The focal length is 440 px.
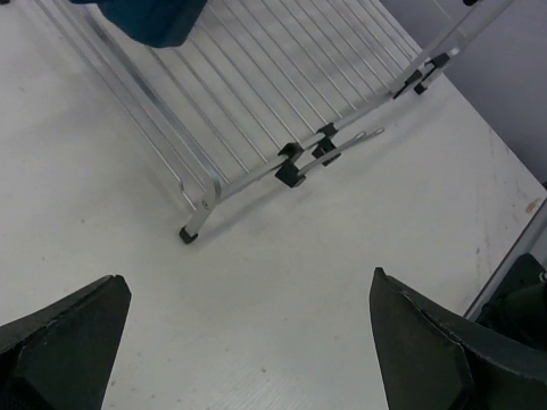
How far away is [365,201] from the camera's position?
50.4 centimetres

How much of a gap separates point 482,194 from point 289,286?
1.083 ft

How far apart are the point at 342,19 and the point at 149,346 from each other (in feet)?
1.664

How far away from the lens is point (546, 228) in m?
0.608

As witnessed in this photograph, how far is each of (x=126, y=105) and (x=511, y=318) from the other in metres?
0.451

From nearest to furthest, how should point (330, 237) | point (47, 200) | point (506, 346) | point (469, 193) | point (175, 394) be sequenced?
point (506, 346) < point (175, 394) < point (47, 200) < point (330, 237) < point (469, 193)

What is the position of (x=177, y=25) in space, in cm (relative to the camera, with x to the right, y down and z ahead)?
(-7.2, -13.4, 33.9)

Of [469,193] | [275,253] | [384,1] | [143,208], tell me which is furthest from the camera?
[384,1]

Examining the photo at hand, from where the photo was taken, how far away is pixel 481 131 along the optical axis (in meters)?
0.657

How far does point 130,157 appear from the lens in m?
0.411

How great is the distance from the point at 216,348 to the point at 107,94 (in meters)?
0.261

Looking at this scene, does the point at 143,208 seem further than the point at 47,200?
Yes

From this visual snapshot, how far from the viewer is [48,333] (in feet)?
0.308

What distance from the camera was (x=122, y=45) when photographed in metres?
0.462

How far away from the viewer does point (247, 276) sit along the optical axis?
40.5cm

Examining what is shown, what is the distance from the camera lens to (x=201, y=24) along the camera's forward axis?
0.521 meters

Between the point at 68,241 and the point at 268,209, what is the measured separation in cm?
18.7

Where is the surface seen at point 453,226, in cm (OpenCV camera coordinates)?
(22.0, 2.7, 54.4)

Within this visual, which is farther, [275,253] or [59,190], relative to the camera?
[275,253]

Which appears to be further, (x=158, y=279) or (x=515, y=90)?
(x=515, y=90)

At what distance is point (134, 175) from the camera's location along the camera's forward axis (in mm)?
404

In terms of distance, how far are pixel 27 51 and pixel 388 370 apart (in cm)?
43.6

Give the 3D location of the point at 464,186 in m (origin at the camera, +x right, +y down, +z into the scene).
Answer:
(0.250, -0.023, 0.585)
